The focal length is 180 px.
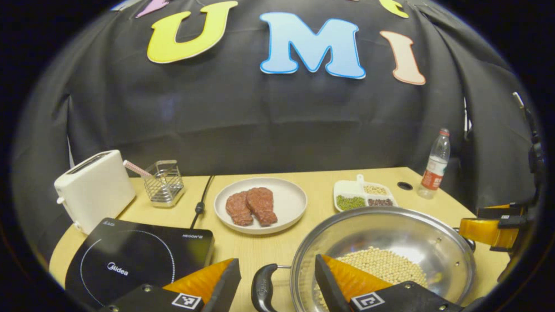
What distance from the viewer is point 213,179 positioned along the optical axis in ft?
1.818

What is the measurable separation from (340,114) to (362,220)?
43.3 cm

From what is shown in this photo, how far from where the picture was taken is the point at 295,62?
50.8 cm

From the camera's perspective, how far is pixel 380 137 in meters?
0.587

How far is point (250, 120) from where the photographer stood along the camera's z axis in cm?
56.0

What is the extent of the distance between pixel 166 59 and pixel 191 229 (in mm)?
605

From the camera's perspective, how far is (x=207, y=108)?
52.9cm

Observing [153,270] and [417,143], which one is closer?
[153,270]

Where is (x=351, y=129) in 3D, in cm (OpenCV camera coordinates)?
(25.6, -10.8, 57.8)

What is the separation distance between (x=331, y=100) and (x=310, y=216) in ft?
1.376

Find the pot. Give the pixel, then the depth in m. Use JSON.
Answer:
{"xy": [383, 257], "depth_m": 0.201}

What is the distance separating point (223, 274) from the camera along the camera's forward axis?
0.345 feet

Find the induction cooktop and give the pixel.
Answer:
(137, 260)

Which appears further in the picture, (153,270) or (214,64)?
(214,64)

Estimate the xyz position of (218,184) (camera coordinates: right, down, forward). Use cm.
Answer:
(-18.3, 9.7, 52.0)

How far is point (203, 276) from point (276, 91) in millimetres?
559

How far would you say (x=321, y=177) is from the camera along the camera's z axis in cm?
54.1

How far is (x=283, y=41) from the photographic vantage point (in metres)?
0.480

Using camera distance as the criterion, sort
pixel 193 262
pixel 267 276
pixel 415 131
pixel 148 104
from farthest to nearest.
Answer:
1. pixel 415 131
2. pixel 148 104
3. pixel 193 262
4. pixel 267 276
